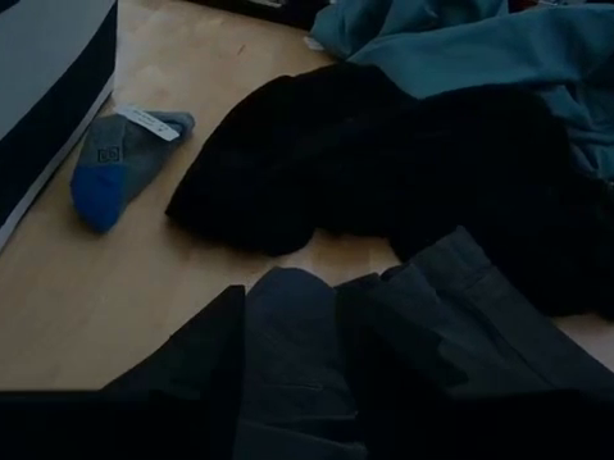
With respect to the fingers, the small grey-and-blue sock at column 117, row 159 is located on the left.
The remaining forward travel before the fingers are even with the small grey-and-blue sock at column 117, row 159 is 19 centimeters.
